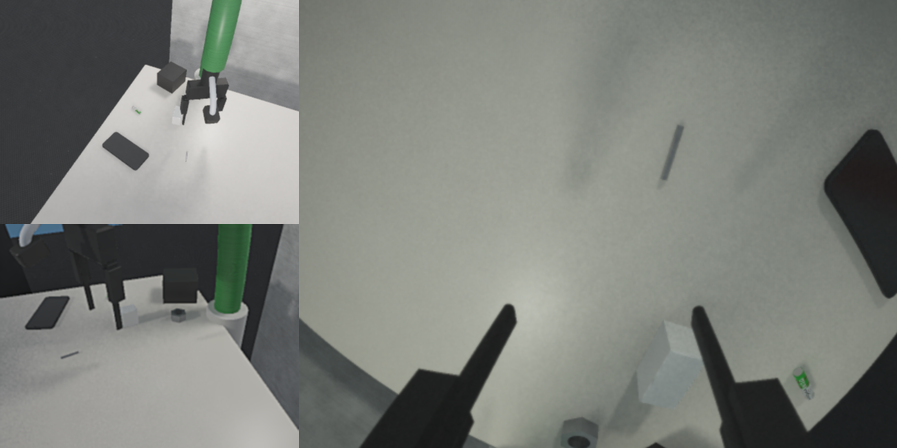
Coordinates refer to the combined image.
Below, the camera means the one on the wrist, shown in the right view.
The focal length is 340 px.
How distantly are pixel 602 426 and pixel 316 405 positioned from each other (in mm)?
553

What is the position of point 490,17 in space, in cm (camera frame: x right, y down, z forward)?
(-7.3, -13.6, 18.5)

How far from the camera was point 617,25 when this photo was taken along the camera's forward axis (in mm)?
184

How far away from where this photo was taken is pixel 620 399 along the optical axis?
258 millimetres

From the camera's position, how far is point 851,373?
246 millimetres

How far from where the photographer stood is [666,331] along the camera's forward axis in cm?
21.9

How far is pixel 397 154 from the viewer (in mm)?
212

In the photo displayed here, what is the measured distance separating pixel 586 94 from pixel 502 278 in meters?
0.138

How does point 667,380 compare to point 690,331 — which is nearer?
point 667,380

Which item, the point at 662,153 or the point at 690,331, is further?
the point at 690,331

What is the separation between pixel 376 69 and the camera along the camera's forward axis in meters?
0.196

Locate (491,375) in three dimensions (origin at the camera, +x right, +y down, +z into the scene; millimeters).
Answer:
(-92, 129, 259)

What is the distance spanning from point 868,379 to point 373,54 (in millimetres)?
2320

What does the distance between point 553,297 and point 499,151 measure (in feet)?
0.350

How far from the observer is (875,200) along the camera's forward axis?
0.193 m

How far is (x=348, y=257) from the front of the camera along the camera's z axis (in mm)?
237
